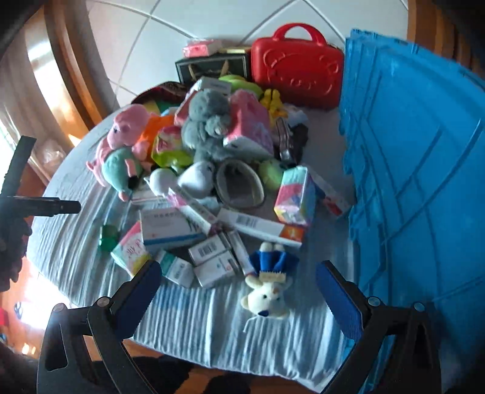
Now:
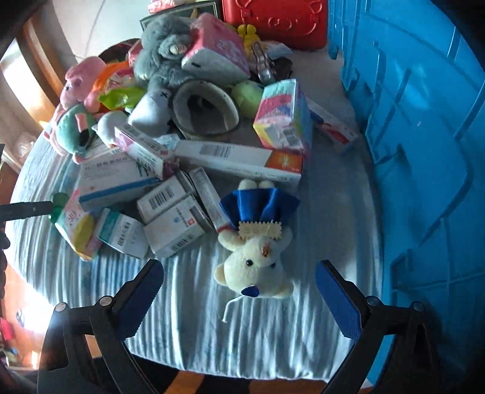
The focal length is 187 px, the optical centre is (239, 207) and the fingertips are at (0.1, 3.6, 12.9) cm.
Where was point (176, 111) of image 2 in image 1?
[218, 183]
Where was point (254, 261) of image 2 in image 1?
[267, 295]
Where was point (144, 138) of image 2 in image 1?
[194, 204]
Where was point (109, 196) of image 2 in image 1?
[168, 243]
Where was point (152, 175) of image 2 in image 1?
[200, 231]
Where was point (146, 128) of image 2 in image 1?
[194, 192]
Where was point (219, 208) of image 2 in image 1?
[247, 261]
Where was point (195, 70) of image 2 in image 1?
[233, 149]
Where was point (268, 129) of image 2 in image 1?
[283, 213]
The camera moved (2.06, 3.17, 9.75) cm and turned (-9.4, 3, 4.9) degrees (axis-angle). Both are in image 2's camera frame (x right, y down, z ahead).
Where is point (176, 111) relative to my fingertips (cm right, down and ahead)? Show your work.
In image 1: (218, 183)
Lens distortion: too large to triangulate
Estimated depth ≈ 19.4 cm
Right of the camera ≈ -7.4 cm
Down from the camera ≈ -11.5 cm
Offset = (right, down, depth) - fingertips = (-7.4, -11.5, 19.4) - (0.1, 3.6, 12.9) = (-7.5, -15.1, 6.5) cm
Between the fingers? no
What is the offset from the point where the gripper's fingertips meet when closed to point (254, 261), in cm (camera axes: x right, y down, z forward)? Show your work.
In image 1: (267, 295)
Lens distortion: small
Without the rotation = (267, 295) rotated by (9.4, -3, -4.9) degrees = (261, 257)
Shift in x = 261 - 254 = 7 px, too small to triangulate
Estimated depth ≈ 13.3 cm
Right of the camera ≈ 1.1 cm
Down from the camera ≈ 4.0 cm
Offset = (right, down, depth) - fingertips = (1.1, 4.0, 13.3) - (0.1, 3.6, 12.9) = (1.0, 0.4, 0.4) cm
Between the fingers? yes
